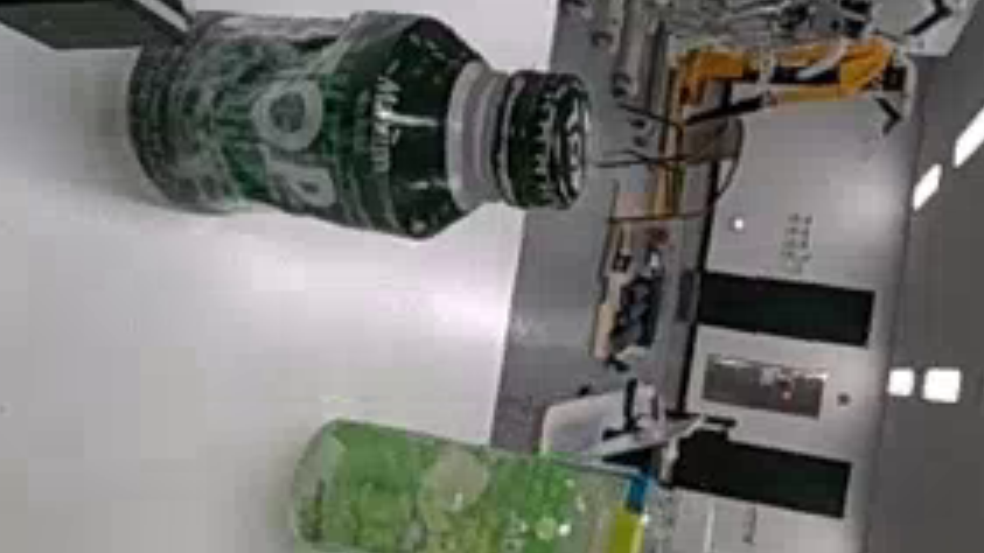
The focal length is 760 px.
Question: What's the end-to-end length of the dark bottle at pixel 341,120 in millimeters? Just the number.
Answer: 135

Question: How wide does the hand have to open to take the dark bottle at pixel 341,120 in millimeters? Just the number.
Answer: 57

